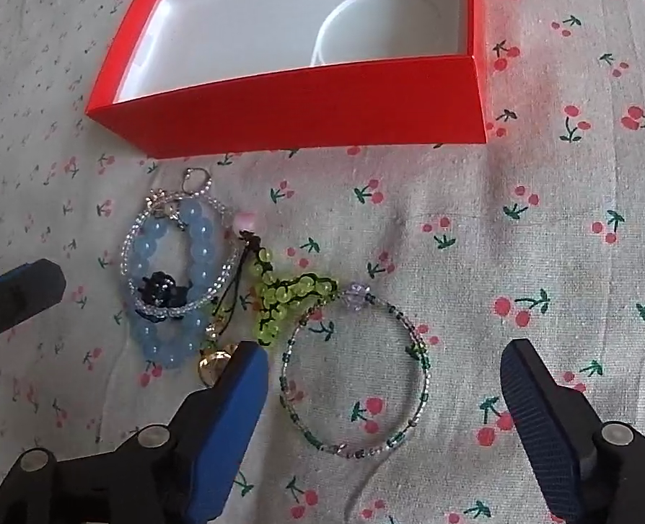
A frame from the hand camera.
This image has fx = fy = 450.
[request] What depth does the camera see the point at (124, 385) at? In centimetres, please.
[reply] approx. 20.0 cm
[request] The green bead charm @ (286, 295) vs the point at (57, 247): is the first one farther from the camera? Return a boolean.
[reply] false
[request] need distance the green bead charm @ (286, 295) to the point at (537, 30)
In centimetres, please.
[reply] approx. 15.6 cm
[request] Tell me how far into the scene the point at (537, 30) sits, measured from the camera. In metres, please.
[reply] approx. 0.158 m
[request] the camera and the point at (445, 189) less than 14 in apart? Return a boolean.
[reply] true
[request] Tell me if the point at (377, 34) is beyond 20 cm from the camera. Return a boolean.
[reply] false
